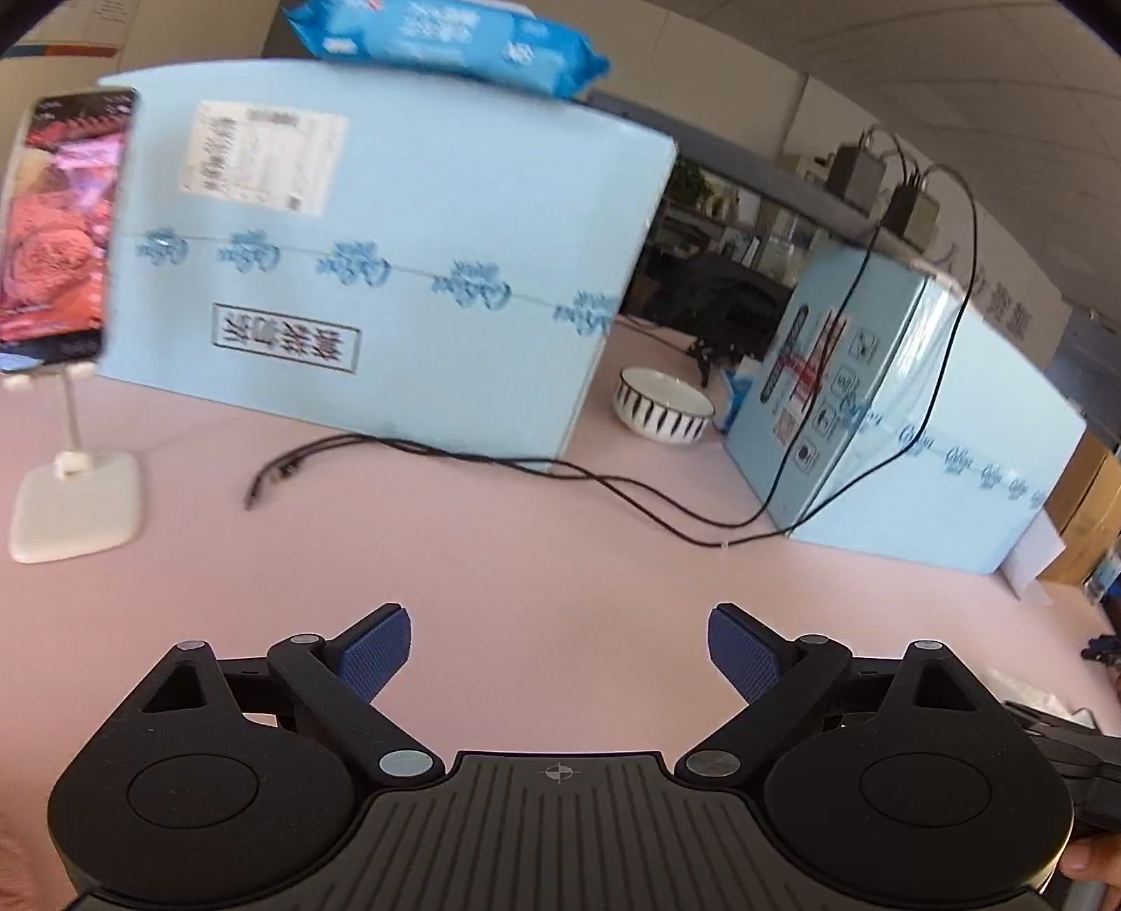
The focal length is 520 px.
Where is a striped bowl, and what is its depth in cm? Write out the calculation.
Pixel: (663, 403)
Endpoints: (615, 390), (709, 426)
Span in pixels = √((709 - 615)² + (426 - 390)²) = 101 px
Real span ≈ 10.4 cm
Depth = focal length × real span / span in pixels = 520 × 10.4 / 101 = 53.5 cm
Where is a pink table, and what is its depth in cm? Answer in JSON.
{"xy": [547, 560], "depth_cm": 34.6}
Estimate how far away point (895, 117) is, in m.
2.724
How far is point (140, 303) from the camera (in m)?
0.306
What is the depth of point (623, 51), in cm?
281.2
